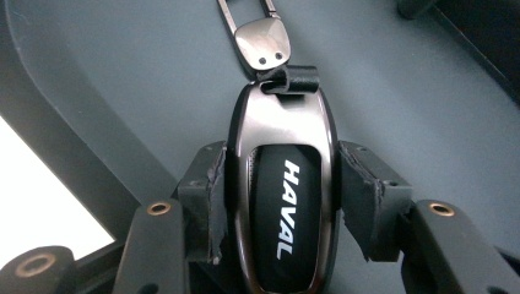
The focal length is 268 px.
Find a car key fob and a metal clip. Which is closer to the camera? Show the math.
Car key fob: pixel (282, 202), depth ≈ 8.8 cm
Metal clip: pixel (262, 42), depth ≈ 10.8 cm
Depths: 8.8 < 10.8
Answer: car key fob
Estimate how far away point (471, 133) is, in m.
0.114
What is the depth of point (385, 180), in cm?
7.0
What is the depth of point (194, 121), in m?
0.112
